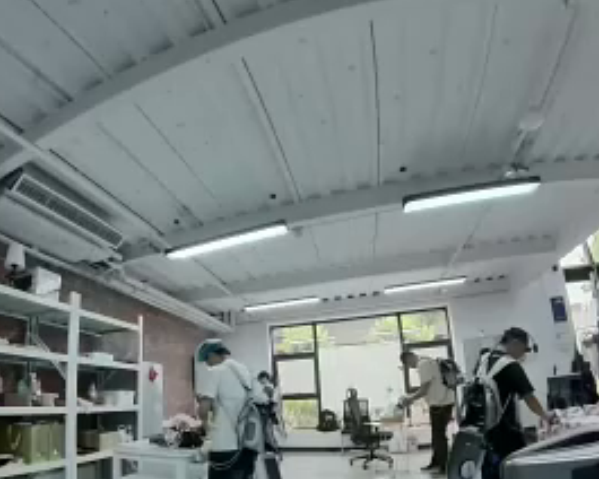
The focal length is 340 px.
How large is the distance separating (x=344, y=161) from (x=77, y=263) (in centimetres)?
280.5

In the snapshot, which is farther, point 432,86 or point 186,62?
point 432,86

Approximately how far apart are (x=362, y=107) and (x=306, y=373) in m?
4.579

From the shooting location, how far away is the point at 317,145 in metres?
2.745

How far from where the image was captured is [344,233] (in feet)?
13.707

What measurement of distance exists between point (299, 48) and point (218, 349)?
72.83 inches

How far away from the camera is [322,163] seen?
2.957 meters

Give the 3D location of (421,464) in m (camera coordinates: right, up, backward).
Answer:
(1.910, -2.929, -4.253)

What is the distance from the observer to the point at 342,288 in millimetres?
5440

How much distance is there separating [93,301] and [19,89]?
2.510 m

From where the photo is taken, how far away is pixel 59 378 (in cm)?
246.6

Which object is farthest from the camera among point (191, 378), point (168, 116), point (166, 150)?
point (191, 378)

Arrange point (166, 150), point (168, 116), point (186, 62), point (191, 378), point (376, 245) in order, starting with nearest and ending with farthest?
1. point (186, 62)
2. point (168, 116)
3. point (166, 150)
4. point (376, 245)
5. point (191, 378)

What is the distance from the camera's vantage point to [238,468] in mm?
1627

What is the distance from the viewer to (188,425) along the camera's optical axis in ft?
6.732

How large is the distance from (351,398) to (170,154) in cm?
423.2

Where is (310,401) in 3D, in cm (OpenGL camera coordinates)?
(31.8, -271.5, -557.8)

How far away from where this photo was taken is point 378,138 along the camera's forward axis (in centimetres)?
276.1

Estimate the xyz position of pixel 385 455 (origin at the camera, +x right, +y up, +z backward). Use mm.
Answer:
(1453, -3003, -4533)

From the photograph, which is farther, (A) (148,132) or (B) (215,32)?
(A) (148,132)

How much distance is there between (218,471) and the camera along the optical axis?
1590 mm

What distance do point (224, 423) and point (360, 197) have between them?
7.649ft

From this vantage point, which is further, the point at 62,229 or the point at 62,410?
the point at 62,229
